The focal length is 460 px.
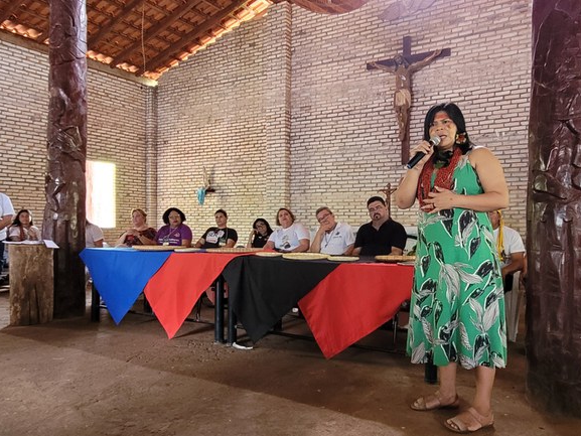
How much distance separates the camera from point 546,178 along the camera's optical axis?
254cm

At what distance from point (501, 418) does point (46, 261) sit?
488 centimetres

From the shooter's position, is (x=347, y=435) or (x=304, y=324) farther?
(x=304, y=324)

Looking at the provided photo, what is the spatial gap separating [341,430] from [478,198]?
1428 millimetres

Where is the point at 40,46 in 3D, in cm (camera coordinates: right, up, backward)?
(-506, 349, -981)

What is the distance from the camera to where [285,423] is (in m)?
2.59

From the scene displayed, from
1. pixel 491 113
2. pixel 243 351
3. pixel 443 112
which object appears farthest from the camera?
pixel 491 113

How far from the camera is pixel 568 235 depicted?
2.46 m

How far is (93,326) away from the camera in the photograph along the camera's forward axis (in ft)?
17.2

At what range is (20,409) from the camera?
2920 mm

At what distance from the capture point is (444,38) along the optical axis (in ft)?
25.8

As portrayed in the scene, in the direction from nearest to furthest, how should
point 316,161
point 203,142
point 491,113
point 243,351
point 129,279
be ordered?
point 243,351 < point 129,279 < point 491,113 < point 316,161 < point 203,142

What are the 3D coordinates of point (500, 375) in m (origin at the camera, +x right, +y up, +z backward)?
(1.56, -1.17, -3.30)

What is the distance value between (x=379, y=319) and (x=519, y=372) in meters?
1.21

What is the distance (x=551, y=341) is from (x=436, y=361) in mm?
732

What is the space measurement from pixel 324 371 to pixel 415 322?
124 cm

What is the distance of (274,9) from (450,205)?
28.6 ft

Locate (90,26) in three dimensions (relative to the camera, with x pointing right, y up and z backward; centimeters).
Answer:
(-415, 399, -996)

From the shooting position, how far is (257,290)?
152 inches

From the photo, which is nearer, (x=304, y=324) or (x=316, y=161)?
(x=304, y=324)

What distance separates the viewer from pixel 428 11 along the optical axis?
804 cm

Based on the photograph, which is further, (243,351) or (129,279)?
(129,279)

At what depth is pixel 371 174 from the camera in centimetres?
856
